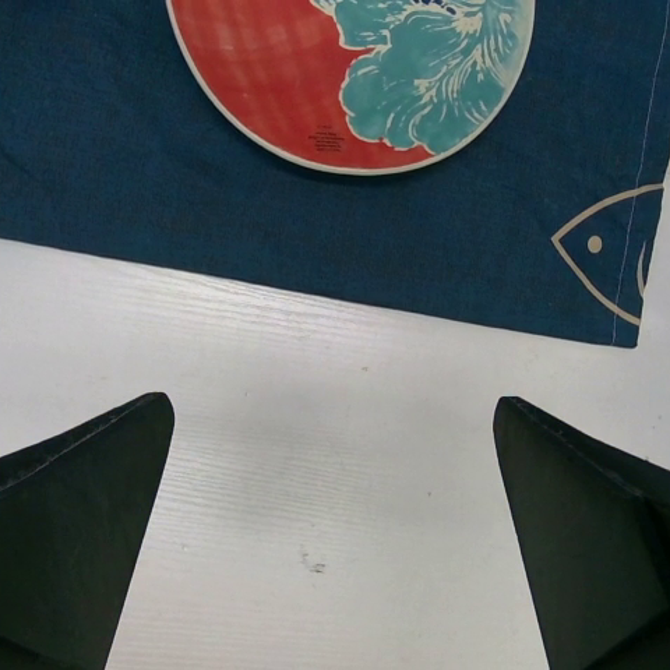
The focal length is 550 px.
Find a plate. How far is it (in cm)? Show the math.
Pixel: (348, 87)
Opposite edges: (203, 87), (512, 87)
Size in pixels = 512 − 203 = 309 px
Actual size ≈ 18.1 cm
Depth = focal length × actual size / size in pixels = 550 × 18.1 / 309 = 32.2 cm
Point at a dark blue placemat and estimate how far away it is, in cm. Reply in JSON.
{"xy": [69, 131], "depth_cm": 31.1}
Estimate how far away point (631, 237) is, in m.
0.37
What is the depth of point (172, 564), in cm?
33.0
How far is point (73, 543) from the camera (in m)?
0.10
